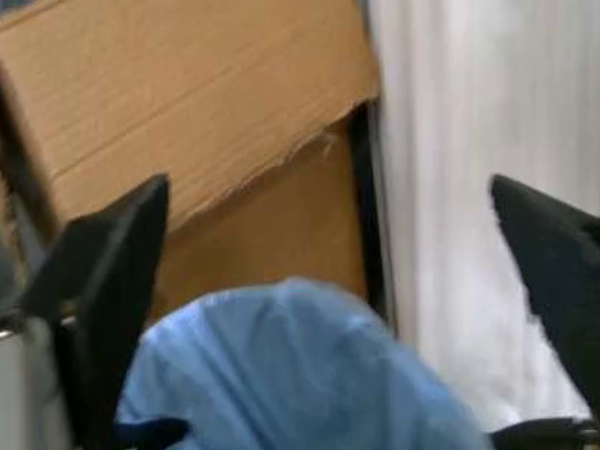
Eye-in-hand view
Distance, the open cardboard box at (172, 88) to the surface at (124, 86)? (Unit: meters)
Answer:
0.041 m
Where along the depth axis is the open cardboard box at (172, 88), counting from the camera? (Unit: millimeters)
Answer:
401 mm
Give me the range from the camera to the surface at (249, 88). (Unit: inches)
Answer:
17.0 in
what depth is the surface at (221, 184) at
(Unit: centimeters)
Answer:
42.2 cm
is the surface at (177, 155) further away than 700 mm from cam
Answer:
No
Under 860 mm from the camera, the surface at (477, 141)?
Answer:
Yes
